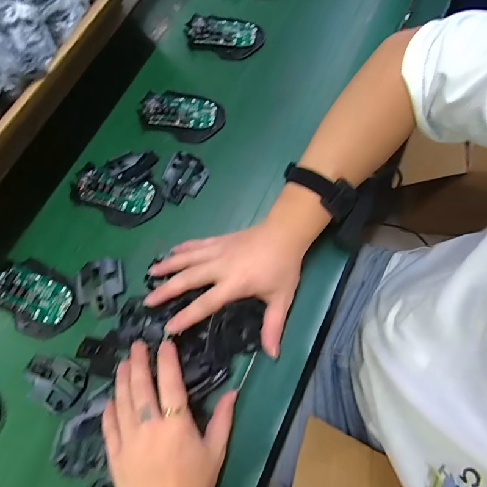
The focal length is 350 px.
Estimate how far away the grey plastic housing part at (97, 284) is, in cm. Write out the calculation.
Edges: (101, 258), (101, 318)
Physical size ≈ 6.9 cm
Size in the image = 318 − 258 = 60 px
Distance = focal length × physical size ÷ size in the image = 350 × 6.9 ÷ 60 = 40.2 cm
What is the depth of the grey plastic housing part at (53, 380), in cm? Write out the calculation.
Edges: (25, 375), (88, 375)
Physical size ≈ 6.8 cm
Size in the image = 88 − 25 = 63 px
Distance = focal length × physical size ÷ size in the image = 350 × 6.8 ÷ 63 = 37.8 cm
